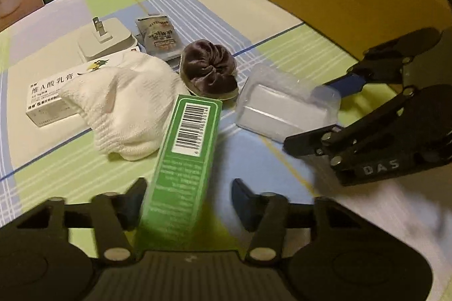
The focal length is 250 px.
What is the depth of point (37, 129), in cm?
22.0
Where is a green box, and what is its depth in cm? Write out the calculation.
Pixel: (175, 194)
Edges: (155, 168), (207, 183)
Size in pixels = √((207 − 155)² + (183 − 168)²) = 54 px
True size ≈ 3.0 cm
Distance = focal length × true size ÷ size in pixels = 250 × 3.0 ÷ 54 = 13.9 cm
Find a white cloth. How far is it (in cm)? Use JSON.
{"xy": [127, 101], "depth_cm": 17.6}
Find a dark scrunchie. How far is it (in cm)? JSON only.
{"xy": [208, 65], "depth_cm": 20.5}
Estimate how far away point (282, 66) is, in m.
0.250
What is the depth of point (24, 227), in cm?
6.7
